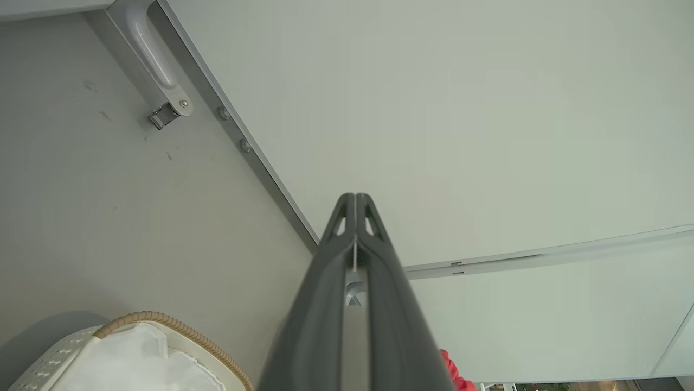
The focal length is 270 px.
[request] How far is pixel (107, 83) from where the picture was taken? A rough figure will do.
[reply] 0.46 m
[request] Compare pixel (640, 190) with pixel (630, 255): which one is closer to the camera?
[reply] Pixel (640, 190)
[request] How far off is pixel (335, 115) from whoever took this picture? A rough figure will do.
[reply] 0.61 m
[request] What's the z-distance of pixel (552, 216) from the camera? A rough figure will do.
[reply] 0.69 m
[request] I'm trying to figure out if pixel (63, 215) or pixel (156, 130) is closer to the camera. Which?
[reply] Pixel (63, 215)
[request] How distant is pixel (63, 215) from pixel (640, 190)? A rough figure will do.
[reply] 1.13 m
